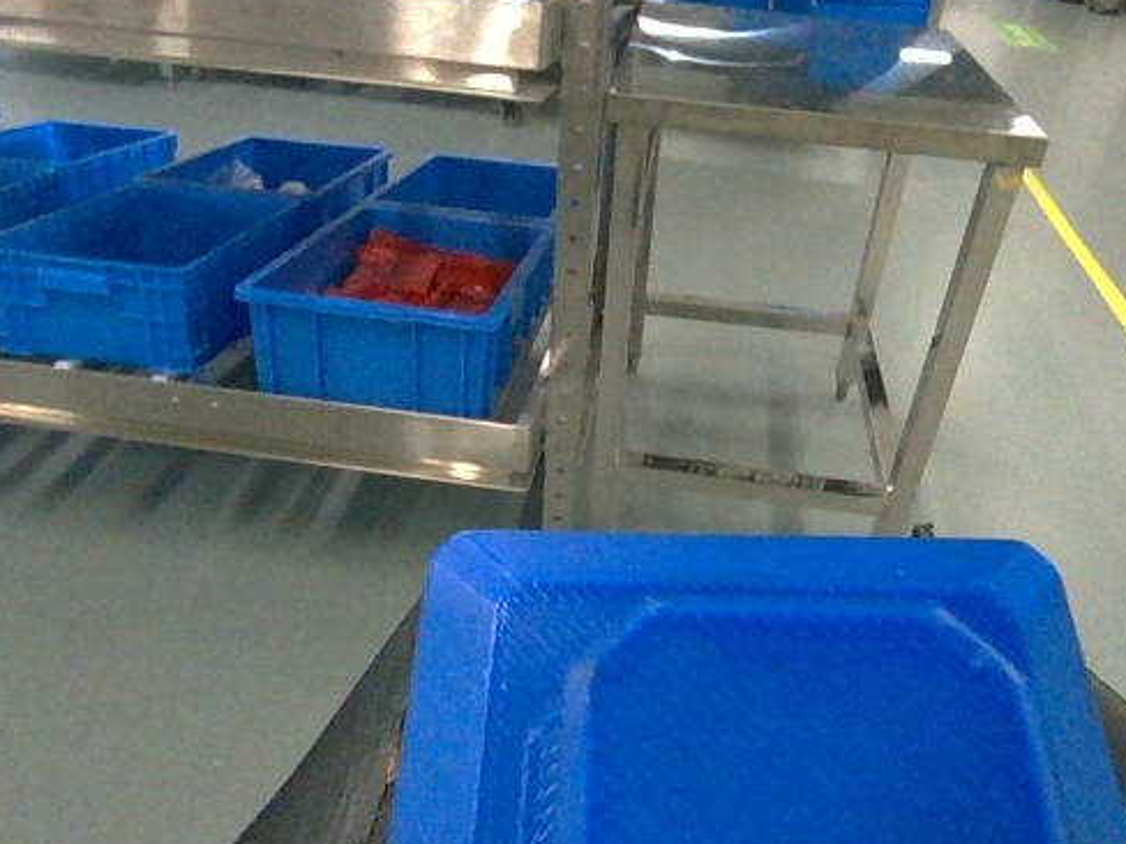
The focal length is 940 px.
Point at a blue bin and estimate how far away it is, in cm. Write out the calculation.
Location: (661, 722)
Opposite edges: (407, 722), (1099, 722)
Apparent span = 1099 - 407 = 692 px
Real span ≈ 4.9 cm
Distance from the camera = focal length * real span / apparent span = 940 * 4.9 / 692 = 6.7 cm
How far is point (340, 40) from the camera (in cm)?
99.1
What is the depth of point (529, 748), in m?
0.062
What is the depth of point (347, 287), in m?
1.492
